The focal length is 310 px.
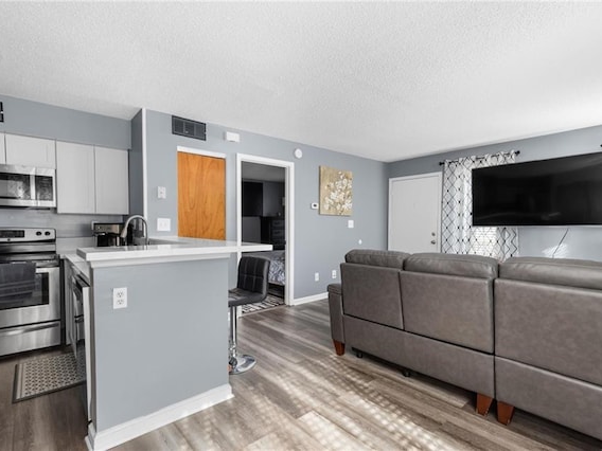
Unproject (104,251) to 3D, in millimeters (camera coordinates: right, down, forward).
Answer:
(-1052, 139, 1618)

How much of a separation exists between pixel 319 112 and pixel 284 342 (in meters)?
2.44

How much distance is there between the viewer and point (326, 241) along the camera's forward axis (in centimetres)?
504

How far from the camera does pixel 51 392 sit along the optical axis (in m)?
2.14

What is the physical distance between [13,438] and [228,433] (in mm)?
1187

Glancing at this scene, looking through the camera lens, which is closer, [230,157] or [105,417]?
[105,417]

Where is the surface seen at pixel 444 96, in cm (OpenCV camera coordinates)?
(136, -122, 295)

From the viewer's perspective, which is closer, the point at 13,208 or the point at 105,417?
the point at 105,417

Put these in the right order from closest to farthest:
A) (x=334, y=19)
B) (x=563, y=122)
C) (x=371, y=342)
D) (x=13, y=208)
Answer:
(x=334, y=19) < (x=371, y=342) < (x=13, y=208) < (x=563, y=122)

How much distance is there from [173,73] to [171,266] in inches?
62.5

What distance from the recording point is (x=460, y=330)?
1978 mm

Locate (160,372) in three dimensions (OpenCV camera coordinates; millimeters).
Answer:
(-845, 881, 1826)

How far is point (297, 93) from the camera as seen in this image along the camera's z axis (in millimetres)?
2820

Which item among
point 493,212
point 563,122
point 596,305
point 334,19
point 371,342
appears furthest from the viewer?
point 493,212

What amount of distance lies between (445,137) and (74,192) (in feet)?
15.3

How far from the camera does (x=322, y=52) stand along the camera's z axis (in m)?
2.14

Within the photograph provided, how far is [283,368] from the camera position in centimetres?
254

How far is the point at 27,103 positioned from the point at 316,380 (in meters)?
3.65

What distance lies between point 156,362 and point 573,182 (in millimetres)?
4908

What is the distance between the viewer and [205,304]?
2025 mm

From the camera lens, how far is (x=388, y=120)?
3.61m

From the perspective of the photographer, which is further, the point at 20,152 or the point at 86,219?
the point at 86,219

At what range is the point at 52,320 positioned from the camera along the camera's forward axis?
291cm
